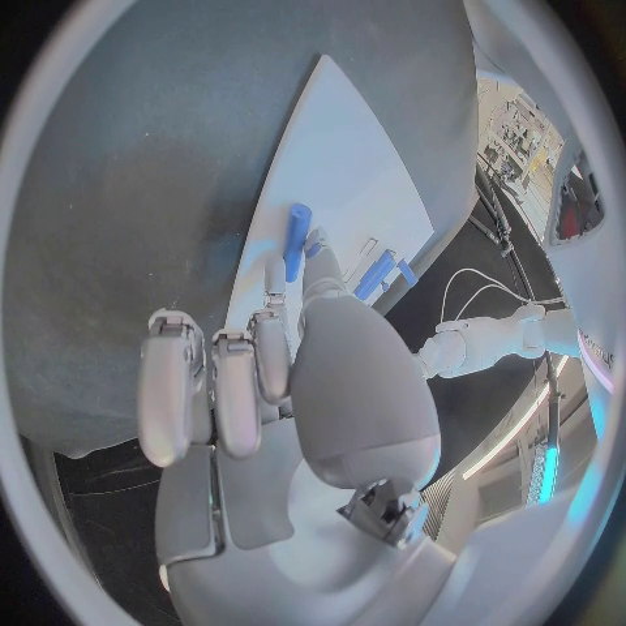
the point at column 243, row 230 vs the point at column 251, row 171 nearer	point at column 251, row 171
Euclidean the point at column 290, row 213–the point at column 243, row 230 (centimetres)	3.2
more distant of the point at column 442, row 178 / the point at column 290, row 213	point at column 442, row 178
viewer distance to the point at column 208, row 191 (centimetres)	7.4
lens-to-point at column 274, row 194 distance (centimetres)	9.4
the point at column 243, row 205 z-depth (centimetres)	9.3
